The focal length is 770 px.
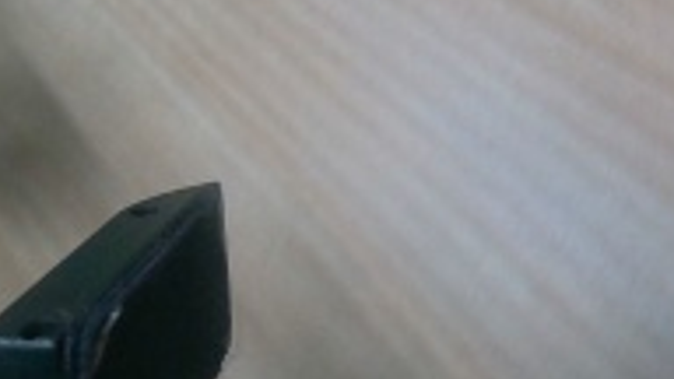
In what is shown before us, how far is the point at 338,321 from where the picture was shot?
5.07 inches

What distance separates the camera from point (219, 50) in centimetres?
16.8

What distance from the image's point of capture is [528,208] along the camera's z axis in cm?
13.3

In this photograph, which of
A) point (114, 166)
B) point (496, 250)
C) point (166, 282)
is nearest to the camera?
point (166, 282)

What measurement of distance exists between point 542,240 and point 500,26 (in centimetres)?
5.2

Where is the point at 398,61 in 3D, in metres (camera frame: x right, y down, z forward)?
(0.013, -0.026, 0.157)

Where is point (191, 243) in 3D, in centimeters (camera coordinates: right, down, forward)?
(-1.3, 0.5, 7.4)

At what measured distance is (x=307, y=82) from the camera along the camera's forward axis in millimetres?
159

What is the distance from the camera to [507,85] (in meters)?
0.148

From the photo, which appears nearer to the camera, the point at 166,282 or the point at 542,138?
the point at 166,282

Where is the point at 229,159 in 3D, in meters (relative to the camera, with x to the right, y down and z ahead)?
(-0.020, -0.006, 0.152)

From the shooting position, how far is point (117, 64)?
17.1 cm

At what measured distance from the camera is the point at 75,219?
5.95 inches

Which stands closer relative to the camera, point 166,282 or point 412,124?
point 166,282

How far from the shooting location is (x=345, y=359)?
125 millimetres

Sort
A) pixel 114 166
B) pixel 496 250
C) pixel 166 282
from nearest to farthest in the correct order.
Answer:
pixel 166 282, pixel 496 250, pixel 114 166

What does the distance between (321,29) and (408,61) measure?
0.072 ft

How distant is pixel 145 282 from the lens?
0.065 metres

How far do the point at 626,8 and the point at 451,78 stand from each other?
0.133 feet

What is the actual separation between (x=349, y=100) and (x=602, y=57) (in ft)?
0.168

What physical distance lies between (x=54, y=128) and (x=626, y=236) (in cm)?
11.5

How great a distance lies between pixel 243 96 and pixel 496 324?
7.1 cm

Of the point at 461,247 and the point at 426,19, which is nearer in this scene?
the point at 461,247
